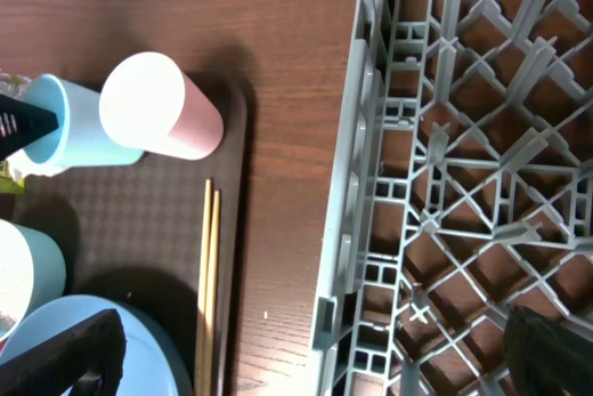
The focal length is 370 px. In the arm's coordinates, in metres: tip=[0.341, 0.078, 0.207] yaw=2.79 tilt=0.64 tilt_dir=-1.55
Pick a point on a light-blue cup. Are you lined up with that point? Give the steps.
Light-blue cup: pixel (78, 146)
Where the gripper would land if it went straight down: (385, 289)
Offset right in the picture: about -0.243 m
Offset up in the picture: about 0.113 m
Picture right, in the arm's axes = (cos(yaw), sin(yaw)) = (cos(2.79), sin(2.79)) = (-0.939, 0.344)
Picture up, in the arm's axes = (-sin(yaw), cos(yaw)) = (-0.344, -0.939)
Move = offset right * picture right + offset up * picture up = -0.243 * (-0.939, 0.344) + 0.113 * (-0.344, -0.939) = (0.189, -0.190) m
New position = tip + move = (0.341, 0.078) + (0.189, -0.190) = (0.530, -0.112) m
Distance to move = sqrt(0.189^2 + (-0.190)^2) = 0.268 m
Lined up (within 0.02 m)? 0.268 >= 0.02, so no
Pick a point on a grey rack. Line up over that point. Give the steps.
Grey rack: pixel (397, 43)
Where the gripper would land if it went straight down: (385, 289)
Offset right in the picture: about 0.015 m
Offset up in the picture: about 0.201 m
Picture right, in the arm's axes = (cos(yaw), sin(yaw)) = (cos(2.79), sin(2.79)) = (-0.939, 0.344)
Picture up, in the arm's axes = (-sin(yaw), cos(yaw)) = (-0.344, -0.939)
Move = offset right * picture right + offset up * picture up = 0.015 * (-0.939, 0.344) + 0.201 * (-0.344, -0.939) = (-0.083, -0.184) m
New position = tip + move = (0.341, 0.078) + (-0.083, -0.184) = (0.258, -0.106) m
Distance to move = sqrt((-0.083)^2 + (-0.184)^2) = 0.202 m
Lined up to begin with (within 0.02 m)? 0.202 >= 0.02, so no
